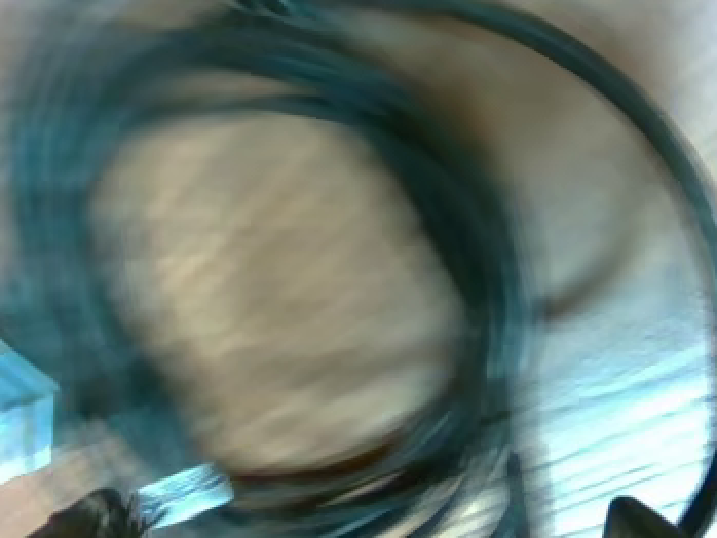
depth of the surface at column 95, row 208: 161mm
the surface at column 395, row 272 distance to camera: 152mm
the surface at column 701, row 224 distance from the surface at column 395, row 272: 66mm
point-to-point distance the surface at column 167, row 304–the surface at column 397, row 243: 61mm
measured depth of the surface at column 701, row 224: 136mm
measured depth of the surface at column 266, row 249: 157mm
